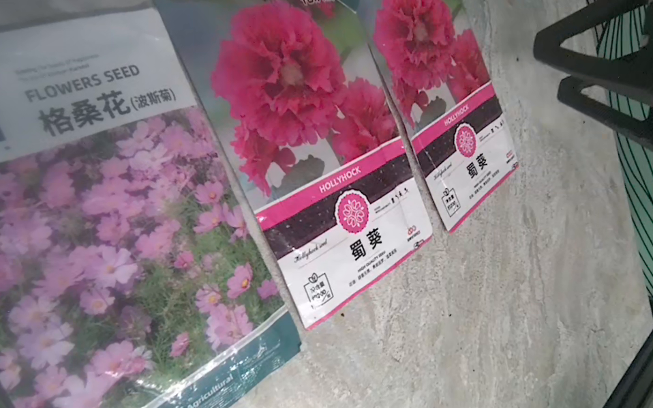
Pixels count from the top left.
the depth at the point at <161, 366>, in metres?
Around 0.215 metres
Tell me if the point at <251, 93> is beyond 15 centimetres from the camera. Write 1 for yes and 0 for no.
1
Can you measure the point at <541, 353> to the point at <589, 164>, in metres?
Around 0.196 metres
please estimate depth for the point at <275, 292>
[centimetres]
Around 24.9 centimetres
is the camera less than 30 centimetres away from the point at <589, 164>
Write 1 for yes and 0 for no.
0
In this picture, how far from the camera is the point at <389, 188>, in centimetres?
Around 29.5 centimetres
